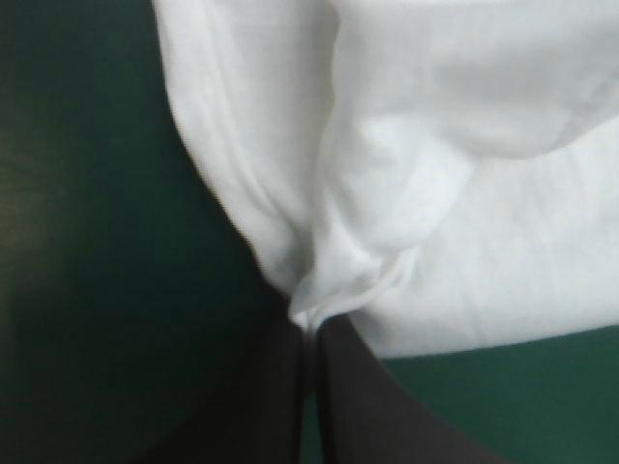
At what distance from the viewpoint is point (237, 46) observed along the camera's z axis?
0.101 metres

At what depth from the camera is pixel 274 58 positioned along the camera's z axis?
4.02 inches

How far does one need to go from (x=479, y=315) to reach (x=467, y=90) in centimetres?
5.5

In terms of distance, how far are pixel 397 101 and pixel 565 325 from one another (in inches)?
3.04

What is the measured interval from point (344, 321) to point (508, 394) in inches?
2.55

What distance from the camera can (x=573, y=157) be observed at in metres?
0.120

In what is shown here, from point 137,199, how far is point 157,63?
29 millimetres

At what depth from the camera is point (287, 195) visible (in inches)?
4.27

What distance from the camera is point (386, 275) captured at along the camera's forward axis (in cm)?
11.4

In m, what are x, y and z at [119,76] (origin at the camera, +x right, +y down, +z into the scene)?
(-0.038, -0.027, 0.097)

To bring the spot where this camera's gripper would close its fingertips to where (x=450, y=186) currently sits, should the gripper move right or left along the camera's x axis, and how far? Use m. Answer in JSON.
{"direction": "right", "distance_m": 0.033}

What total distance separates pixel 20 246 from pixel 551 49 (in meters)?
0.121

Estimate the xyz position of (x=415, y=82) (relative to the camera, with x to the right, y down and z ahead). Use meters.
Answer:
(0.024, -0.027, 0.104)

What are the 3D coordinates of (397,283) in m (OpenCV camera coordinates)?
(0.023, 0.018, 0.117)

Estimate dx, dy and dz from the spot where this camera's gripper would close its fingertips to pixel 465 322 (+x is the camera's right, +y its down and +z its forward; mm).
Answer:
(38, -3, 0)

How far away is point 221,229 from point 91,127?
0.112ft

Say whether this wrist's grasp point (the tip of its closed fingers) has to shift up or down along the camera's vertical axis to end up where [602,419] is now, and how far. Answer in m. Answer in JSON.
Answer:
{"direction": "down", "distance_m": 0.032}

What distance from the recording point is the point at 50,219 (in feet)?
0.330

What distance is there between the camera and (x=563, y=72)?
107 millimetres

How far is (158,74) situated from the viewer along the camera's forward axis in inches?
3.91

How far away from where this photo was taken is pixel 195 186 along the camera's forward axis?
0.345ft

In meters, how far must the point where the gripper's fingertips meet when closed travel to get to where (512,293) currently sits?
0.051
